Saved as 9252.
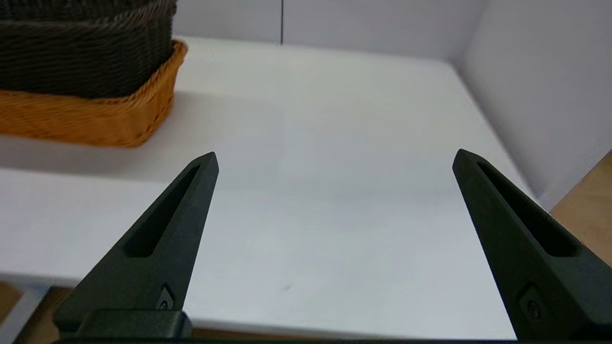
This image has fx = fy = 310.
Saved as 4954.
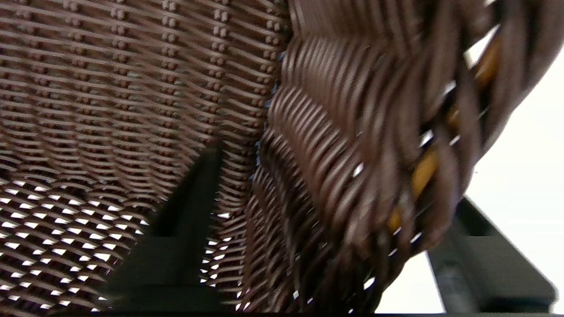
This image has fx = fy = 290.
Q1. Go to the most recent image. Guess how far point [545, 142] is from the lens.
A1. 0.197 meters

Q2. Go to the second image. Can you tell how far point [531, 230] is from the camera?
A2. 0.232 meters

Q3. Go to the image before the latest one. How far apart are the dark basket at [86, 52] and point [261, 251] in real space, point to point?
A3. 0.277 meters

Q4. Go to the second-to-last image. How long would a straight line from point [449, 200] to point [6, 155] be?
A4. 0.545 meters

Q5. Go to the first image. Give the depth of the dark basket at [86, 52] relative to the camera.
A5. 0.322 meters

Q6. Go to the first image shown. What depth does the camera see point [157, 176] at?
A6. 0.368 meters

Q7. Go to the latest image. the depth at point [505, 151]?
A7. 0.202 meters

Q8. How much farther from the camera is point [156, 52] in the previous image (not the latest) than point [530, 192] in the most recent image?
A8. 0.172 meters

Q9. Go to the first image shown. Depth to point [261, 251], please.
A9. 0.301 meters

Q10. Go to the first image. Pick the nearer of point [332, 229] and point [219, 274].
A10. point [219, 274]

